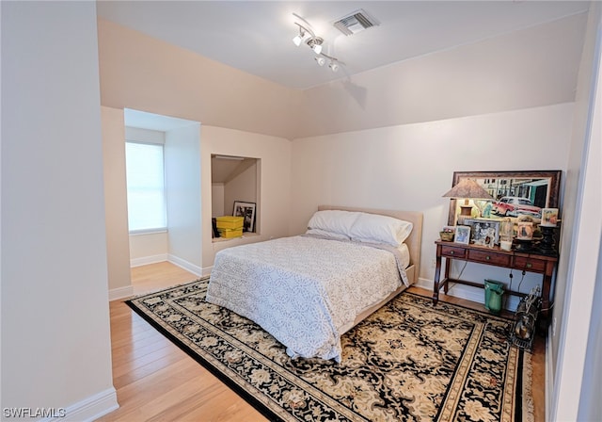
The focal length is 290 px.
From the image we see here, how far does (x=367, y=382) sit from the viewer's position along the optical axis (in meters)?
1.91

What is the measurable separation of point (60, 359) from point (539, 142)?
4.09m

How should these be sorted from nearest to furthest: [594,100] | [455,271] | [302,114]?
[594,100] → [455,271] → [302,114]

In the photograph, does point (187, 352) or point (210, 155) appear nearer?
point (187, 352)

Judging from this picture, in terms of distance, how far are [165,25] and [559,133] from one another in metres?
3.66

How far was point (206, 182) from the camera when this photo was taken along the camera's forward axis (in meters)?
3.96

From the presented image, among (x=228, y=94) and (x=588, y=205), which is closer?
(x=588, y=205)

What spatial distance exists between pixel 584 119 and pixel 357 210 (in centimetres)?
276

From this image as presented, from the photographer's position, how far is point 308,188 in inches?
189

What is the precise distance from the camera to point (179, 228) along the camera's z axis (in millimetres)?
4438

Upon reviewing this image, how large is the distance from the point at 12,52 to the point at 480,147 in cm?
377

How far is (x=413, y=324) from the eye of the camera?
271cm

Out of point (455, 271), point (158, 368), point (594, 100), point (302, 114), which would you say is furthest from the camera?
point (302, 114)

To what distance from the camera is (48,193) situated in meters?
1.39

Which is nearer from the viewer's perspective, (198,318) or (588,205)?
(588,205)

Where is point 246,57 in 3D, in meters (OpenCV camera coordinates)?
(-0.54, -1.53, 2.87)

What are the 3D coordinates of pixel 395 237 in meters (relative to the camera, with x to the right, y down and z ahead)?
(1.12, 0.32, 3.40)

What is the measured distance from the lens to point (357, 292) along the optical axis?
2.50 meters

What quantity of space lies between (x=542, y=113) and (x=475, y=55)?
92cm

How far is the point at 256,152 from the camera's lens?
4500mm

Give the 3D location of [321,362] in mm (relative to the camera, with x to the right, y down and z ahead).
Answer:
(150, 1119, 2123)

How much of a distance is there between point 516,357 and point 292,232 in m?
3.58

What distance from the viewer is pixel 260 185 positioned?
466 centimetres
